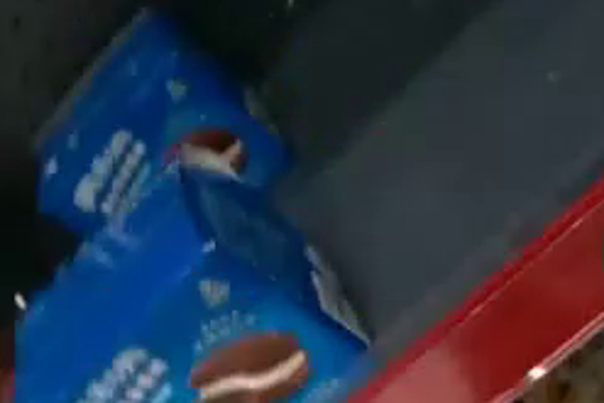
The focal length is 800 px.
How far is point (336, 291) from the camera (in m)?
0.323
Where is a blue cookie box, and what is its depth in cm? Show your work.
Position in the image: (157, 91)
Edges: (83, 235), (226, 74)
Apparent size = √((226 − 83)² + (235 − 74)²) = 215 px
True size ≈ 11.5 cm
Distance from the camera = focal length × true size ÷ apparent size = 800 × 11.5 ÷ 215 = 42.8 cm
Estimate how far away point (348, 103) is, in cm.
42.4
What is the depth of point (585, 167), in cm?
28.1
